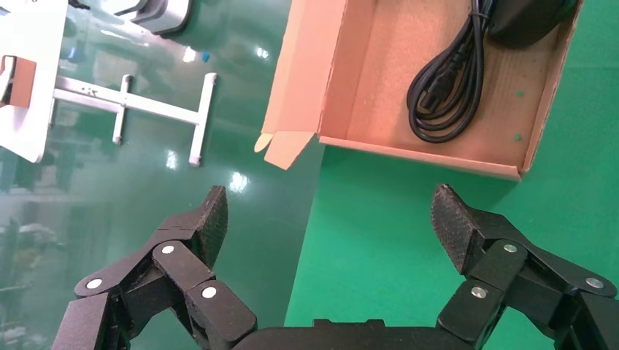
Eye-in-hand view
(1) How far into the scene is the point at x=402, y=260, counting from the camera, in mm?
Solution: approx. 306 mm
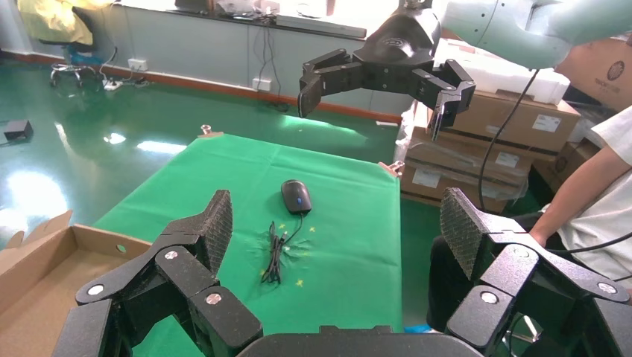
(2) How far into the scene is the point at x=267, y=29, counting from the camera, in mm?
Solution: approx. 2730 mm
